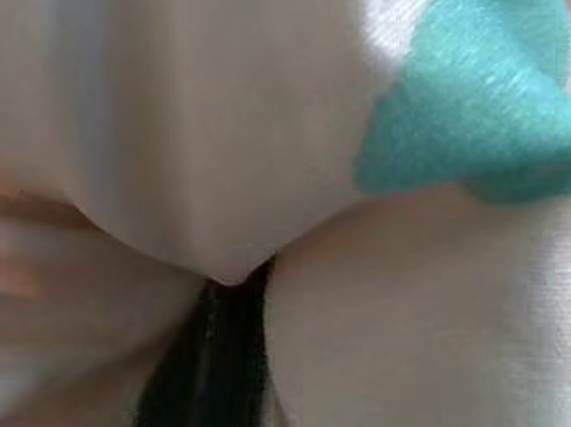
- Let me know the depth of the spot at pixel (142, 83). Answer in cm. Tell me briefly.
- The spot at pixel (142, 83) sits about 6.2 centimetres away.
- How far off is the spot at pixel (58, 172) from the spot at pixel (123, 228) in cm? Tell me briefly.
- That's roughly 1.0 centimetres.
- Please tell me the depth of the spot at pixel (321, 198) as seen from the camera. Answer in cm. Tell me briefly.
- The depth is 6.4 centimetres.
- the depth at the spot at pixel (401, 303) in cm? Tell me briefly.
- 6.3 centimetres.
- Compute the depth of the spot at pixel (123, 228) in camera coordinates. Answer in cm. Tell me briefly.
- Depth: 7.9 centimetres.
- So how far away from us is the spot at pixel (564, 415) in this picture in cm? Tell me briefly.
- Depth: 5.6 centimetres.
- Could you tell me how far apart the spot at pixel (321, 198) and the spot at pixel (90, 118) really are in cm? Tell me briefly.
- Roughly 2.2 centimetres.
